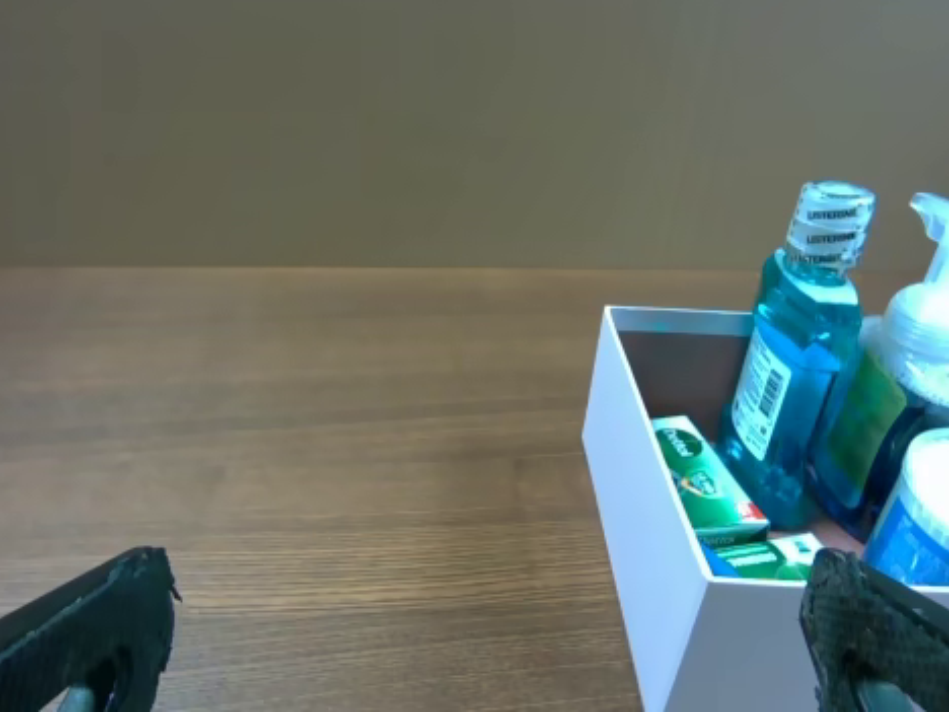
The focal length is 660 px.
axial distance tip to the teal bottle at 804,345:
20.2 centimetres
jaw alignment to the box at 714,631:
right: 7.4 centimetres; down: 10.6 centimetres
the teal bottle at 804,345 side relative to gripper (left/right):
right
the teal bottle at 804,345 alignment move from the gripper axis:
right: 14.4 centimetres; down: 6.0 centimetres
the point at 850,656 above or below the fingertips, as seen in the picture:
below
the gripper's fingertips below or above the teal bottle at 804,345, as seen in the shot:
below
